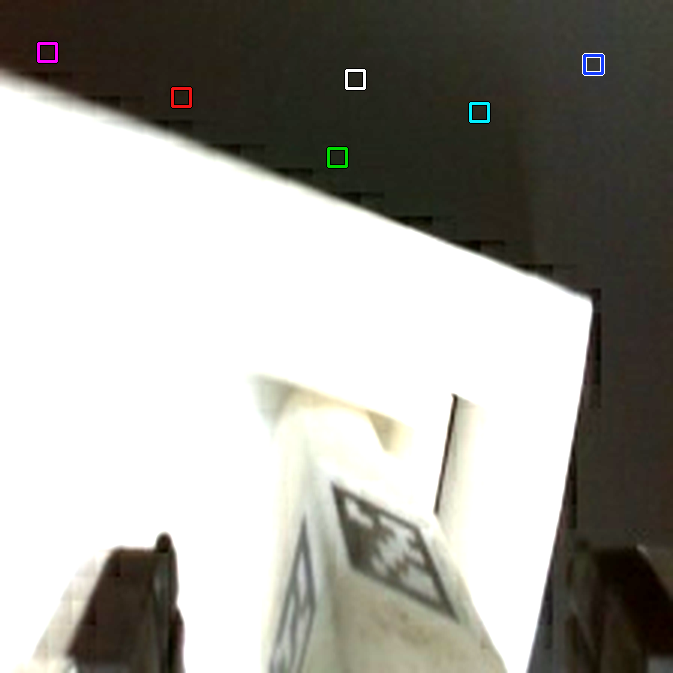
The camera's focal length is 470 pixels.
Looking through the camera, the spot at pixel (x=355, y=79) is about 0.133m away.
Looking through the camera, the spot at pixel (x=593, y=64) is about 0.144m away.
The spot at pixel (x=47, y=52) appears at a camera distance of 0.120m.
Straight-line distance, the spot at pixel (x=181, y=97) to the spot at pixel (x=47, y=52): 0.033m.
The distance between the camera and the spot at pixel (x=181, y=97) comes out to 0.127m.
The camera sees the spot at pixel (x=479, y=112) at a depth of 0.140m.
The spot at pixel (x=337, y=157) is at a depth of 0.135m.
